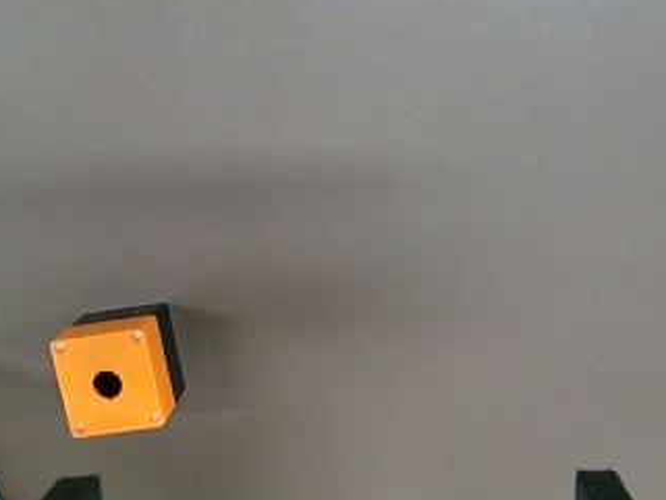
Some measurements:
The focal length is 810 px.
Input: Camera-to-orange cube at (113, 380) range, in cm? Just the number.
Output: 62.4
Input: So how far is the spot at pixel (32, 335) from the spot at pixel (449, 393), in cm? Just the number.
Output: 34.3
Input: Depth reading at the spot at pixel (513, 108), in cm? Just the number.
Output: 59.6
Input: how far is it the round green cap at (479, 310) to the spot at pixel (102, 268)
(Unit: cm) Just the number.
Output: not in this picture
